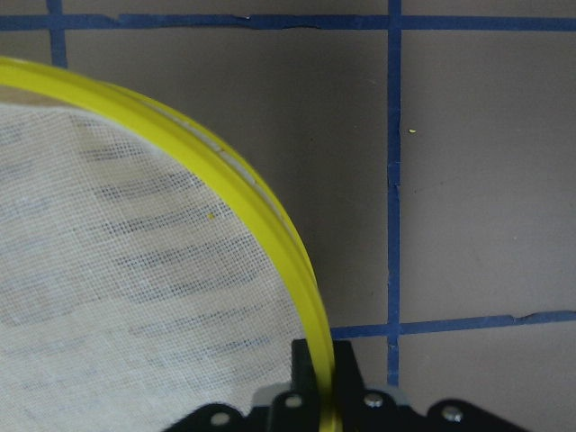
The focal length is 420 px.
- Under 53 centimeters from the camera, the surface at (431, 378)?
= yes
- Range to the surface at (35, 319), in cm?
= 18.2
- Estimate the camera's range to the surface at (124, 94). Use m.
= 0.123
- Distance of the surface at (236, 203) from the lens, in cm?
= 13.0
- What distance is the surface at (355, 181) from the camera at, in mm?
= 319
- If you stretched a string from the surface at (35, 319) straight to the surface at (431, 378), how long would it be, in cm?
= 30.2
